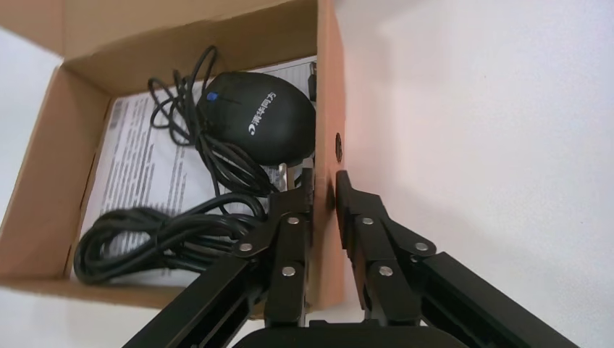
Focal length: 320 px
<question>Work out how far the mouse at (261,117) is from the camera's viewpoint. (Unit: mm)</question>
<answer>194 millimeters.</answer>
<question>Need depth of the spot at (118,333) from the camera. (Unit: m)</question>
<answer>0.232 meters.</answer>
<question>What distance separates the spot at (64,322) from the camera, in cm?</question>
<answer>25.1 centimeters.</answer>
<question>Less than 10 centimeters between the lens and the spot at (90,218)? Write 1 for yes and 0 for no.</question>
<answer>0</answer>
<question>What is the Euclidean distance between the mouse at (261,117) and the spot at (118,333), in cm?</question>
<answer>19.3 centimeters.</answer>
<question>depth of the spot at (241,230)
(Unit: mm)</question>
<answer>179 millimeters.</answer>
